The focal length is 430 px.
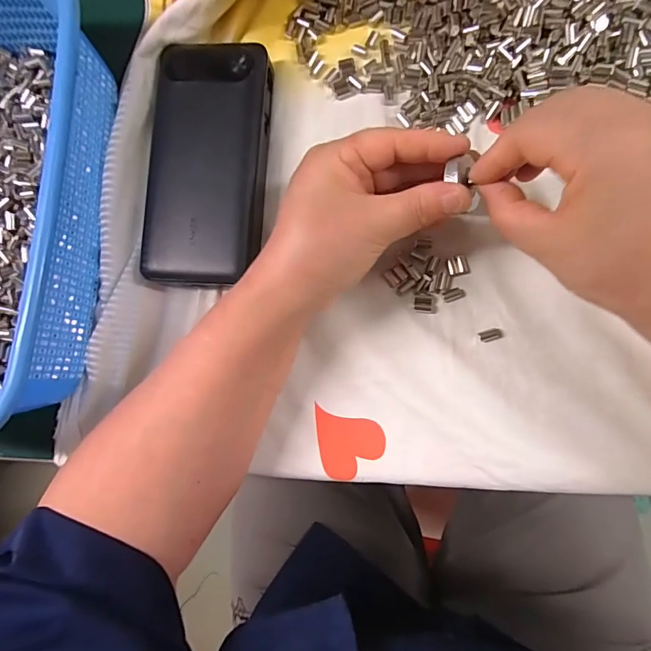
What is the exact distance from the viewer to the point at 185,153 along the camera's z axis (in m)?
0.274

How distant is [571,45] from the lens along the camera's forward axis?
9.91 inches

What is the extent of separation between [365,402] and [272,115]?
200 millimetres

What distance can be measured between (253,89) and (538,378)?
25.0cm

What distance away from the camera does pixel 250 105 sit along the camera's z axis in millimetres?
272

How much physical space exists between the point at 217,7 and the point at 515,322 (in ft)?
0.878

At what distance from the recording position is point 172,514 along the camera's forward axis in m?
0.225

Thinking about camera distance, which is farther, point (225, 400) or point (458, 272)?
point (458, 272)

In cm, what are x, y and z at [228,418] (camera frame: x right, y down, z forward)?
(-5.2, 5.1, 23.1)

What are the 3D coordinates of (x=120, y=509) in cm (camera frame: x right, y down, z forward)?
(-10.4, 9.3, 21.6)

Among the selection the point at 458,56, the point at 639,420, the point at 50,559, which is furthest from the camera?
the point at 458,56

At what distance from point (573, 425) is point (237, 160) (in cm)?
25.7

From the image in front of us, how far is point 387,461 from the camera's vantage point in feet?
0.844

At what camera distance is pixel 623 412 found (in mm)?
237

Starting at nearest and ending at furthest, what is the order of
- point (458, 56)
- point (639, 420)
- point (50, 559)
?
point (50, 559) < point (639, 420) < point (458, 56)

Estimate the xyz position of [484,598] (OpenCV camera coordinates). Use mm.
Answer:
(150, 258, 396)

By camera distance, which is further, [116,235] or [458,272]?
[116,235]

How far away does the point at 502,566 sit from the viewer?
39.7 cm

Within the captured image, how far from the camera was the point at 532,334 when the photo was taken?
0.250 meters

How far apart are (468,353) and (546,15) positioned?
205mm

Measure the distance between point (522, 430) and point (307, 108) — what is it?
0.246 m

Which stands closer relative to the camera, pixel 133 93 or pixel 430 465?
pixel 430 465

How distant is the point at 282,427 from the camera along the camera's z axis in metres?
0.271
